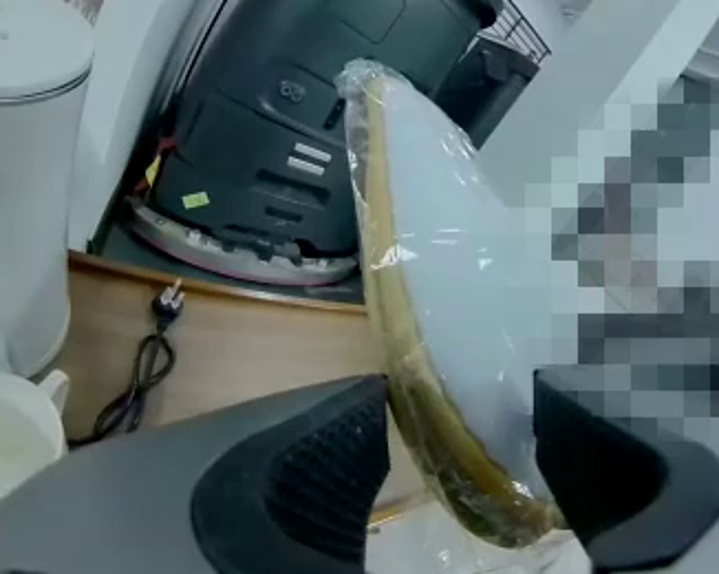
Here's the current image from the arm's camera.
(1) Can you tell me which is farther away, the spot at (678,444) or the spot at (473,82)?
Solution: spot at (473,82)
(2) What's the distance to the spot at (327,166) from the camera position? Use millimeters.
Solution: 843
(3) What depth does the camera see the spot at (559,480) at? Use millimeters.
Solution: 77
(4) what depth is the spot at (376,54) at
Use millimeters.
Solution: 663
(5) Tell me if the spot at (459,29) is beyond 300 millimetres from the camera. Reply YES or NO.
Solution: YES
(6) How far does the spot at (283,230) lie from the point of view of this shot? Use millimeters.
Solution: 940
